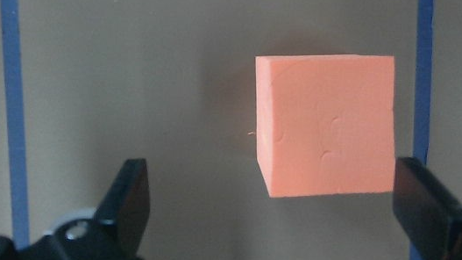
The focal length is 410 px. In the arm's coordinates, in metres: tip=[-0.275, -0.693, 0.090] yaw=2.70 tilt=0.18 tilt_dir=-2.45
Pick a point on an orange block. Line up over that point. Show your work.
Orange block: pixel (325, 138)
Going straight down, the gripper lands at: (260, 148)
Error right in the picture ~ 0.028 m
Error up in the picture ~ 0.007 m
Picture right, in the arm's axes = (cos(yaw), sin(yaw)) = (cos(2.70), sin(2.70)) = (-0.904, 0.427)
Picture up, in the arm's axes = (-sin(yaw), cos(yaw)) = (-0.427, -0.904)
Move = error right * picture right + error up * picture up = 0.028 * (-0.904, 0.427) + 0.007 * (-0.427, -0.904) = (-0.028, 0.006) m
Target = tip + move = (-0.275, -0.693) + (-0.028, 0.006) = (-0.303, -0.687) m
Distance to move = sqrt((-0.028)**2 + 0.006**2) = 0.029 m
Already lined up (within 0.02 m)? 0.029 >= 0.02, so no
